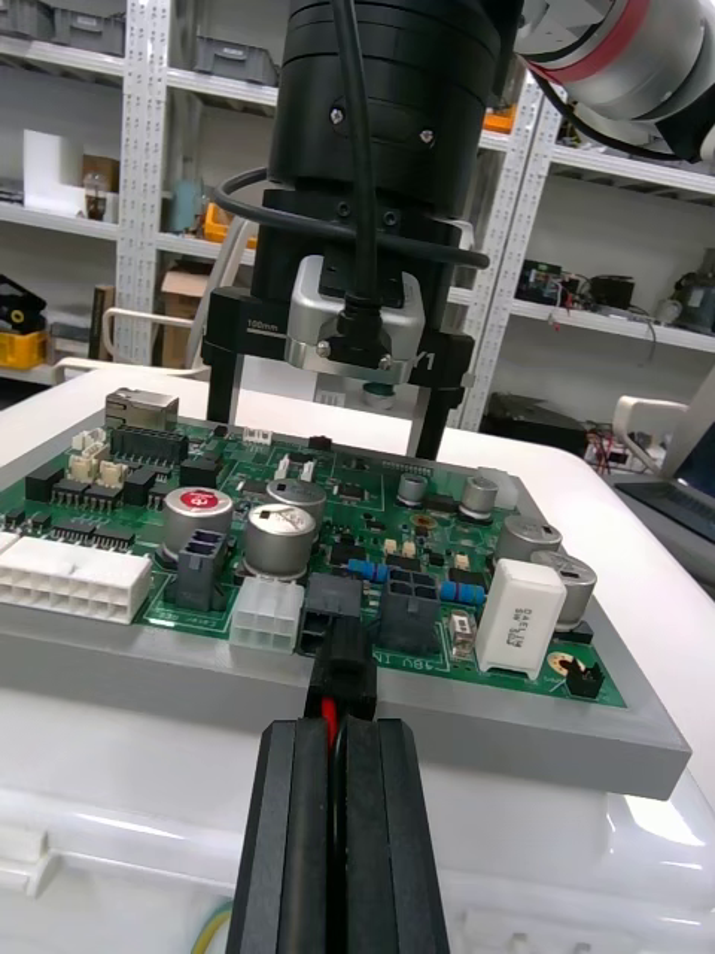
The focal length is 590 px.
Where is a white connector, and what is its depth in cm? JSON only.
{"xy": [29, 571], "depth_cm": 12.7}
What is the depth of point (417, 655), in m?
0.14
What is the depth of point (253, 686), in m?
0.12
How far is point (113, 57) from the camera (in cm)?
211.4
